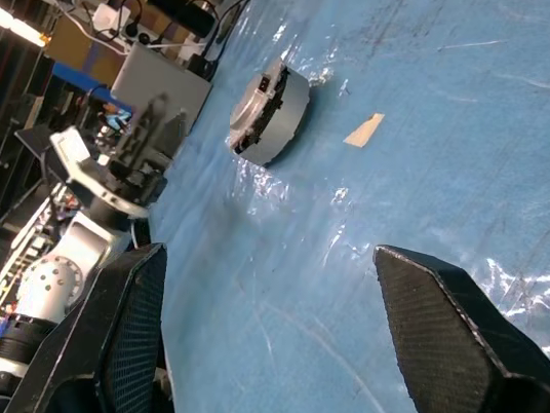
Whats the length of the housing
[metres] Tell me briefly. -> It measures roughly 0.087 m.
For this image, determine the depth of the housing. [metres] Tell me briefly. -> Roughly 0.340 m from the viewpoint.
